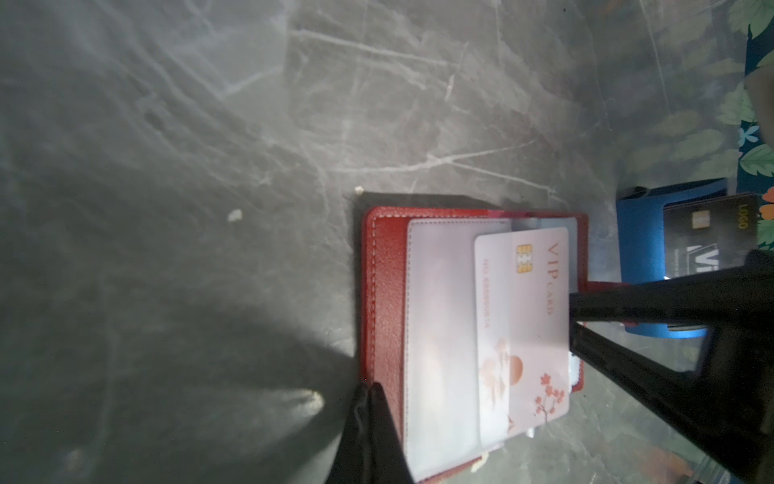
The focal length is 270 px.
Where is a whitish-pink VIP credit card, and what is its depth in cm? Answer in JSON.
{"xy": [531, 314], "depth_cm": 12.2}
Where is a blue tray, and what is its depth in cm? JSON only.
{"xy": [640, 243], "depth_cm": 19.6}
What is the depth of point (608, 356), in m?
0.12
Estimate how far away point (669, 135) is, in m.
0.26
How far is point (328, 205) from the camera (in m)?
0.09
